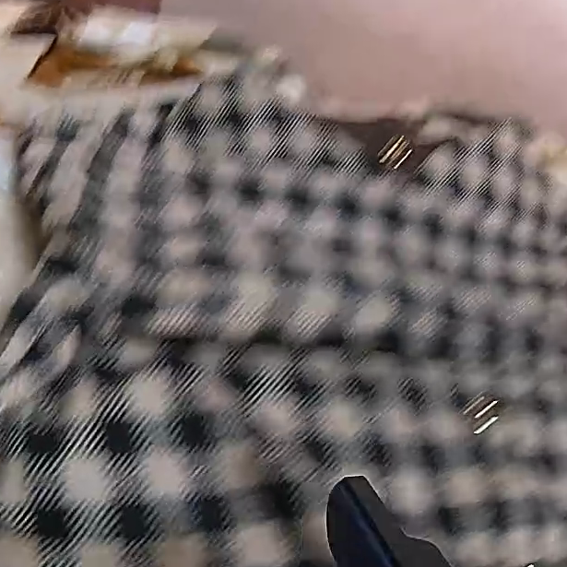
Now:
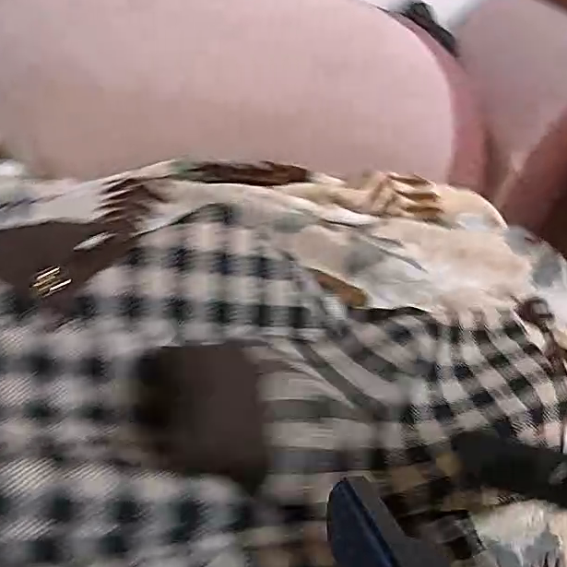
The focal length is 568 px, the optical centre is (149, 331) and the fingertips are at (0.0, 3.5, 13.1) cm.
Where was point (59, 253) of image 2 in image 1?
[402, 133]
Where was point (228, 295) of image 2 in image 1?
[521, 197]
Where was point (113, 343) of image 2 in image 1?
[448, 210]
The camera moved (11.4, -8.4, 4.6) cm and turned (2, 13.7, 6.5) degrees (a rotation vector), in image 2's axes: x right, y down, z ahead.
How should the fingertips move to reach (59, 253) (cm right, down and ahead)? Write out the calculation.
Match in image 1: (402, 133)
Lens distortion: too large to triangulate
Depth by eye ~ 31.6 cm
Right of the camera = (x - centre x) * depth / focal length = (59 - 149) * 31.6 / 568 = -5.0 cm
Down from the camera = (y - centre y) * depth / focal length = (253 - 331) * 31.6 / 568 = -4.3 cm
Offset = (right, down, depth) - fingertips = (-5.0, -4.3, 31.6) - (0.0, 3.5, 13.1) = (-5.0, -7.8, 18.5) cm
Between the fingers? no
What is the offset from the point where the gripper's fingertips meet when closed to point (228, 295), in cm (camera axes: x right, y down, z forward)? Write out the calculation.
Match in image 1: (521, 197)
Lens distortion: too large to triangulate
Depth by eye ~ 32.9 cm
Right of the camera = (x - centre x) * depth / focal length = (228 - 149) * 32.9 / 568 = 4.6 cm
Down from the camera = (y - centre y) * depth / focal length = (295 - 331) * 32.9 / 568 = -2.1 cm
Offset = (right, down, depth) - fingertips = (4.6, -2.1, 32.9) - (0.0, 3.5, 13.1) = (4.6, -5.6, 19.8) cm
Between the fingers? no
